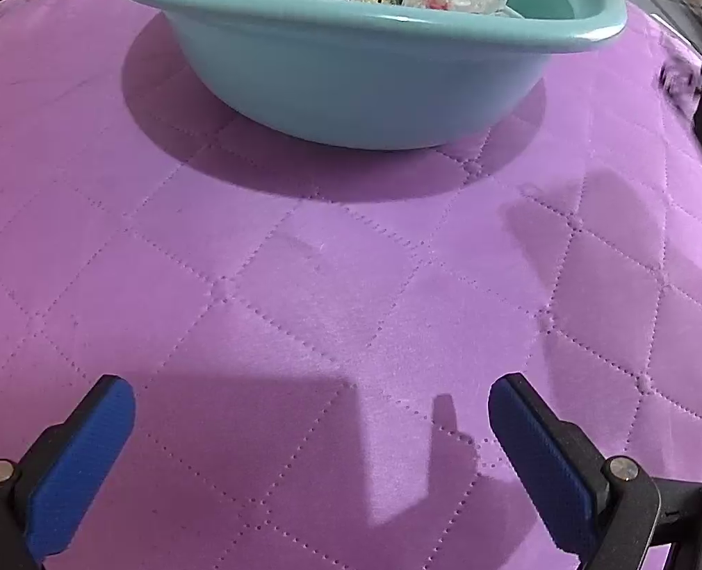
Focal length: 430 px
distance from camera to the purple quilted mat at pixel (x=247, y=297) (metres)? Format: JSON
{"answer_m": 0.161}
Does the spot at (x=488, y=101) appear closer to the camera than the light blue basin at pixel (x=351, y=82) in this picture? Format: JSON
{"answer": false}
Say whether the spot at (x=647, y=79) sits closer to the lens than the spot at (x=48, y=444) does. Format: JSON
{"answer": false}
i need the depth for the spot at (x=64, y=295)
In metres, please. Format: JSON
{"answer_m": 0.150}
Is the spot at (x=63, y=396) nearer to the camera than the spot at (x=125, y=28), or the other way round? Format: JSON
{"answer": "spot at (x=63, y=396)"}
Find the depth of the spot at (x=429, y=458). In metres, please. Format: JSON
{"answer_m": 0.140}
